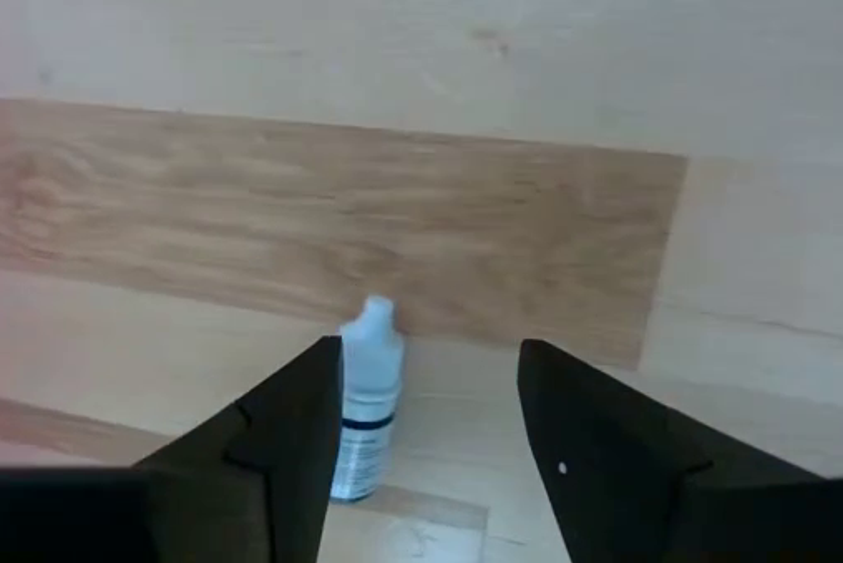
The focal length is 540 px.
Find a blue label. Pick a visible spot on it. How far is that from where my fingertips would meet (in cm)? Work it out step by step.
Where the fingertips would meet: at (436, 361), depth ≈ 10.9 cm
Blue label: at (367, 402), depth ≈ 11.8 cm
Ahead = object depth − fingertip depth = 11.8 − 10.9 = 0.9 cm
Right of the fingertips ≈ -1.4 cm
Down from the fingertips ≈ 1.1 cm
Total distance = √(ahead² + right² + down²) = √(0.9² + (-1.4)² + 1.1²) = 2.0 cm
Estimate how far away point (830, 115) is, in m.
0.094
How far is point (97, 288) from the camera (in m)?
0.144
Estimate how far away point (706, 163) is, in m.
0.101
